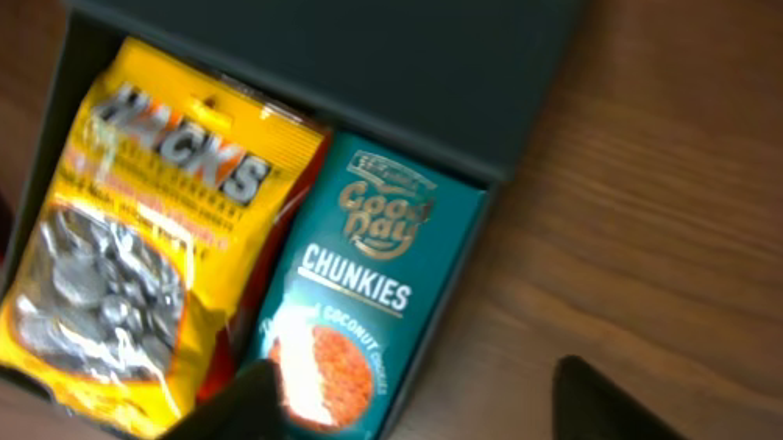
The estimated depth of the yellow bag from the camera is 22 centimeters.
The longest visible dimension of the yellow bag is 17 centimeters.
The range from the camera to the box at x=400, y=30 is 20 centimeters.
